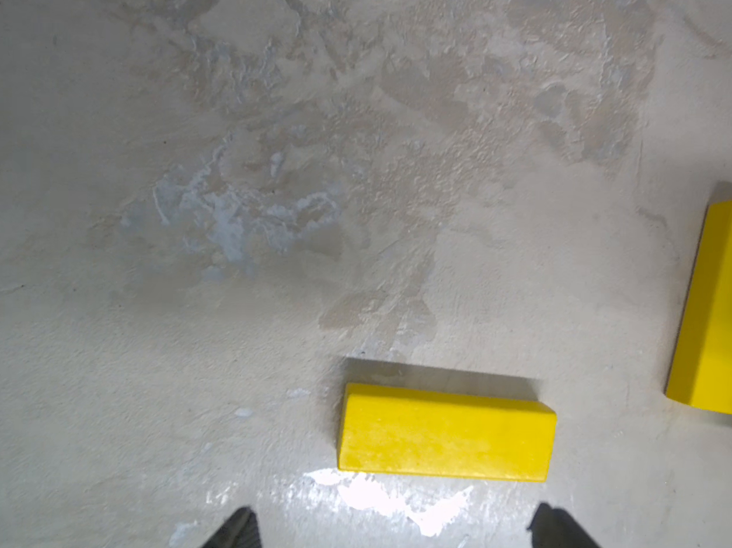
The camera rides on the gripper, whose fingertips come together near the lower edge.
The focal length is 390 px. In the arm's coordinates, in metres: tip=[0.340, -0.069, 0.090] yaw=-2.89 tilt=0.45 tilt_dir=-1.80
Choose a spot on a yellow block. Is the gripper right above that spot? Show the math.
Yellow block: pixel (445, 434)
Going straight down, the gripper lands at: (375, 432)
Error right in the image ~ 0.028 m
Error up in the image ~ -0.002 m
Image right, in the arm's axes = (cos(yaw), sin(yaw)) = (cos(-2.89), sin(-2.89)) = (-0.969, -0.249)
Image up, in the arm's axes = (-sin(yaw), cos(yaw)) = (0.249, -0.969)
Move = error right * image right + error up * image up = 0.028 * (-0.969, -0.249) + (-0.002) * (0.249, -0.969) = (-0.028, -0.005) m
Goal = tip + move = (0.340, -0.069) + (-0.028, -0.005) = (0.312, -0.074) m
Distance to move = sqrt((-0.028)**2 + (-0.005)**2) = 0.028 m
Lined up (within 0.02 m)? 0.028 >= 0.02, so no
